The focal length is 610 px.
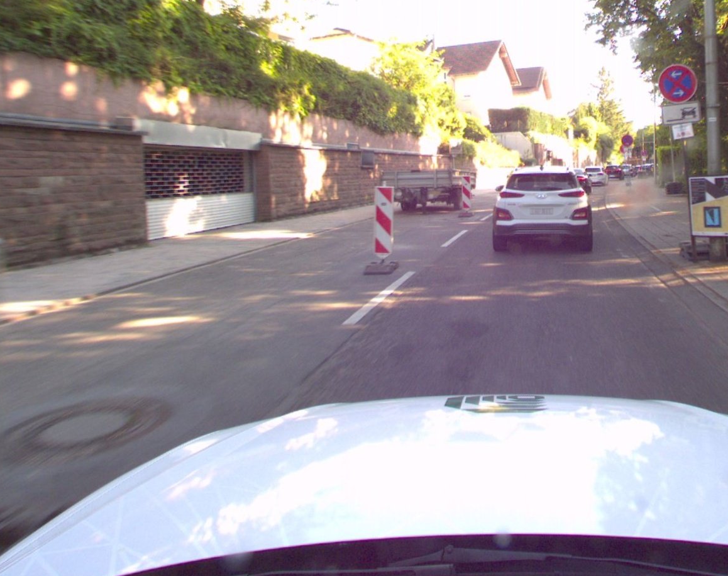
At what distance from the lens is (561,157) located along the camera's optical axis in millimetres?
65555

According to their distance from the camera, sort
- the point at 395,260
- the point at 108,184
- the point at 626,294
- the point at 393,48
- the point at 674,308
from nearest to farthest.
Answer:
the point at 674,308 → the point at 626,294 → the point at 395,260 → the point at 108,184 → the point at 393,48

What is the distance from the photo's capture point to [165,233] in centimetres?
1527

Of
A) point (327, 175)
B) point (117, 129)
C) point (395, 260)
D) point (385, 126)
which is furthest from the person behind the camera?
point (385, 126)

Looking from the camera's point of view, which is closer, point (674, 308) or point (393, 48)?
point (674, 308)

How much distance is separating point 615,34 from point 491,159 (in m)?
20.5

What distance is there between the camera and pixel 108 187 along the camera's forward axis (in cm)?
1268

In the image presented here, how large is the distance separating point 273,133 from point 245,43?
9.42 ft

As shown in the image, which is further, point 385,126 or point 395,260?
point 385,126

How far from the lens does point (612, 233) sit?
43.1ft

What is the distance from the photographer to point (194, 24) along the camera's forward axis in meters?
16.3

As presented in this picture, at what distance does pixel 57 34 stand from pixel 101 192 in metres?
2.97

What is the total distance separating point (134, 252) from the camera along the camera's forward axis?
12.7 metres

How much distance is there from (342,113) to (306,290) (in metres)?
18.6

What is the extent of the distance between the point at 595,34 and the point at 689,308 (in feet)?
78.7

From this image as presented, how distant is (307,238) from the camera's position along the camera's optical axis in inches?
566

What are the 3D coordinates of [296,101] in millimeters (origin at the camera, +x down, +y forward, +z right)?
(-6401, 21330, -2280)

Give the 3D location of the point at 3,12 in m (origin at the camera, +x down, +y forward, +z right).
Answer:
(-4.66, 11.07, -6.00)

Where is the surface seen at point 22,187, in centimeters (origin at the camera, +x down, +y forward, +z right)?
(-169, 1089, -529)

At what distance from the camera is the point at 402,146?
32.4m

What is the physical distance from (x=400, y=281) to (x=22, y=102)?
759 cm

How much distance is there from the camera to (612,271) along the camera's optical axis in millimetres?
8352

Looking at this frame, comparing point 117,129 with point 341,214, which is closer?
point 117,129
